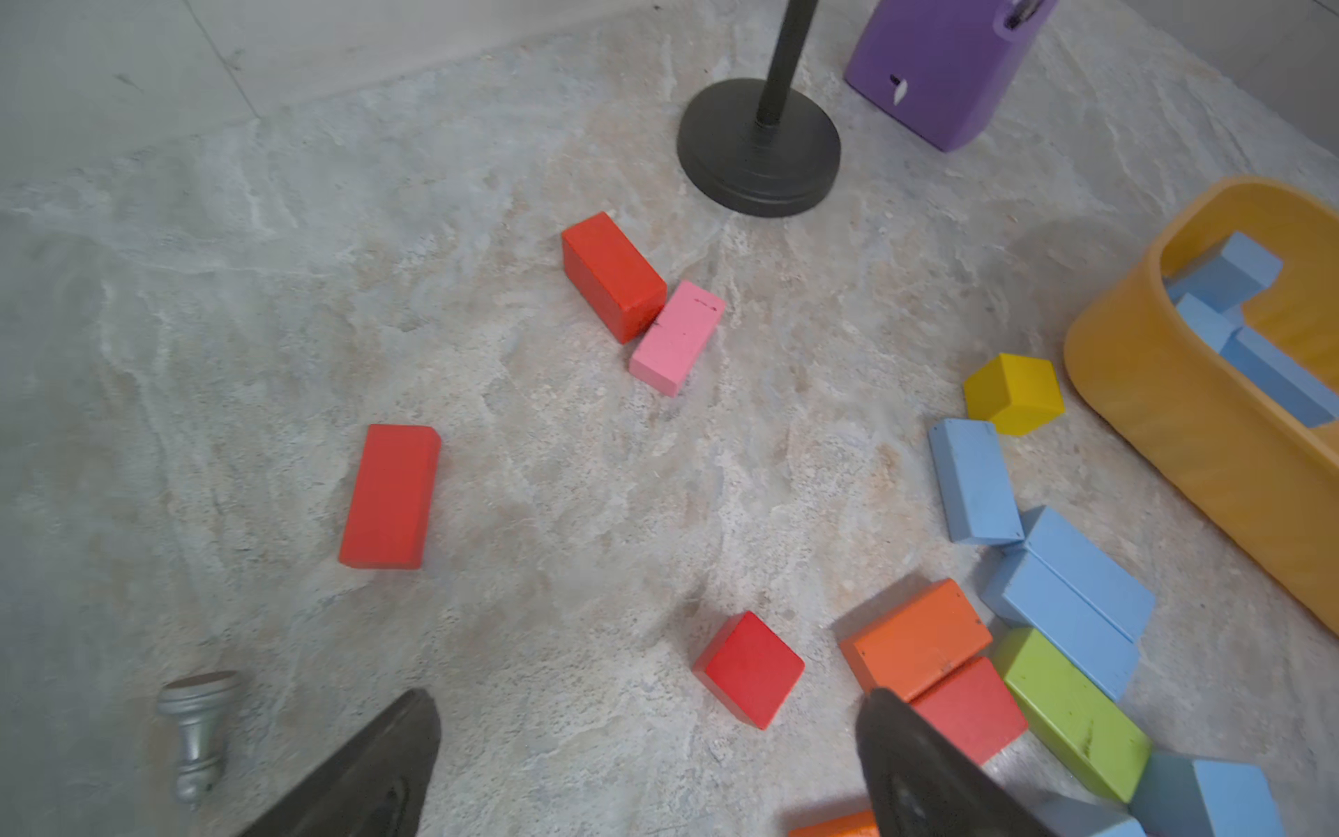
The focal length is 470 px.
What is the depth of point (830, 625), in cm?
21.0
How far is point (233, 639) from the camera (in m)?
0.189
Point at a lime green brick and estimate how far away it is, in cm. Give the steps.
Location: (1095, 739)
Opposite edges: (1044, 742), (1097, 688)
Apparent size = sqrt((1097 - 1044)^2 + (742 - 688)^2) = 76 px
Actual size ≈ 3.2 cm
Distance from the camera = focal length * actual size / apparent size = 470 * 3.2 / 76 = 19.8 cm
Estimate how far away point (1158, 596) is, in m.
0.230
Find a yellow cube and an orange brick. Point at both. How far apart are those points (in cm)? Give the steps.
Yellow cube: at (1011, 390), depth ≈ 23.3 cm
Orange brick: at (932, 635), depth ≈ 19.9 cm
Offset in the image plane ≈ 11.7 cm
Depth offset = 23.3 - 19.9 = 3.4 cm
Straight-line distance = sqrt(offset in the image plane^2 + depth offset^2) = sqrt(11.7^2 + 3.4^2) = 12.2 cm
